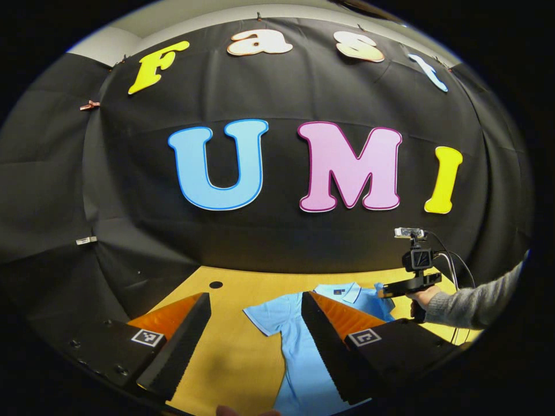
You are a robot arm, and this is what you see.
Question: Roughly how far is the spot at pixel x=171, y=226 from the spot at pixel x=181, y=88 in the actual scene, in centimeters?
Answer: 60.8 cm

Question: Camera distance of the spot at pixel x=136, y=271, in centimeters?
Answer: 58.6 cm

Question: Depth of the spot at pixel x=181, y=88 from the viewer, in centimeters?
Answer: 47.2 cm

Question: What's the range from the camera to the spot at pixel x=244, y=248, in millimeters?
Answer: 668 mm

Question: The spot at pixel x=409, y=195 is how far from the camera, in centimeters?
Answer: 54.6 cm

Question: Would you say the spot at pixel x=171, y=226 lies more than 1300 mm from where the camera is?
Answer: no

